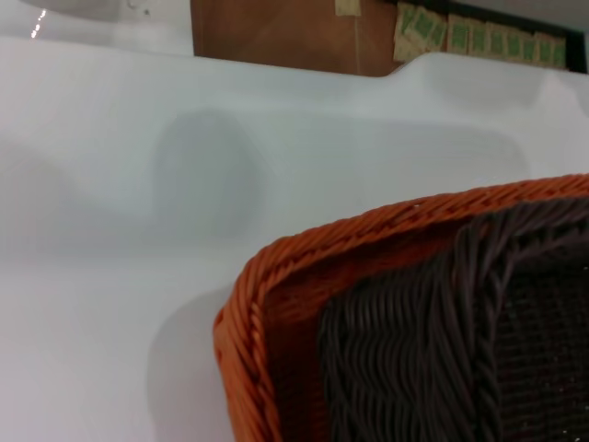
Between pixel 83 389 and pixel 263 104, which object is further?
pixel 263 104

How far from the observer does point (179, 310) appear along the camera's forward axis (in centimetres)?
30.3

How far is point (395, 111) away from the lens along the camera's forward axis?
15.29 inches

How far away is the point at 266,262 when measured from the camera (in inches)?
9.95

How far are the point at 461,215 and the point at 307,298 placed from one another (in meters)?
0.098

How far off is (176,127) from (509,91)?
10.92 inches

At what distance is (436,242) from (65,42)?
0.780ft

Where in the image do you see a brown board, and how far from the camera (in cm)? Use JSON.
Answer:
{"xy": [275, 36], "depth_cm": 119.6}

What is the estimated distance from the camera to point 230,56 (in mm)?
1141

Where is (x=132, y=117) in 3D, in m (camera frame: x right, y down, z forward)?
(-0.090, -0.056, 0.299)

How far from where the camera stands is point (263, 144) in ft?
1.103

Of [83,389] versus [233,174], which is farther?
[233,174]

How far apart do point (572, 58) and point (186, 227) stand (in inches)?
64.64

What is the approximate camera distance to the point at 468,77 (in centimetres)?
42.7

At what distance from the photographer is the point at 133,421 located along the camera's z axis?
11.33 inches

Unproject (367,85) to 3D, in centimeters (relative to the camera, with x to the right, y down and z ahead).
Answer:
(4.5, -9.3, 37.8)

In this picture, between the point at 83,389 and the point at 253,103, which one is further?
the point at 253,103

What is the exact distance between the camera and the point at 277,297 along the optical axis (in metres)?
0.314
